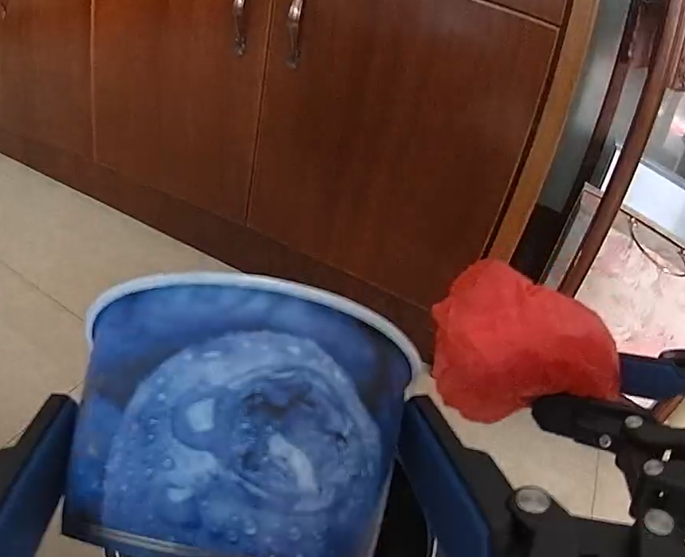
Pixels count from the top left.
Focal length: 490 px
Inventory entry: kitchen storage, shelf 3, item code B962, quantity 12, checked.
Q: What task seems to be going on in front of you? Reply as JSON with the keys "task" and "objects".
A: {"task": "holding a cup in one gripper while another gripper holds a soft red item beside it", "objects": ["blue cup", "soft red item"]}
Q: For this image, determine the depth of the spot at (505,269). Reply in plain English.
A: In this image, the depth of the spot at (505,269) is roughly 188mm.
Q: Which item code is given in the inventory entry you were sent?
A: The item code in the entry is B962.
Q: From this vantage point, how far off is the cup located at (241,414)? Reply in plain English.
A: The cup located at (241,414) is at a depth of 78mm.
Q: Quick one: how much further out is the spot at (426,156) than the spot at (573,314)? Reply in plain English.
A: How much farther the spot at (426,156) is than the spot at (573,314) from the camera: 467mm.
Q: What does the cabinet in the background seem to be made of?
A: The cabinet seems to be made of reddish-brown wood.
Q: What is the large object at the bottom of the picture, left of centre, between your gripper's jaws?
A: It is a blue cup with a picture of a blueberry on its side.
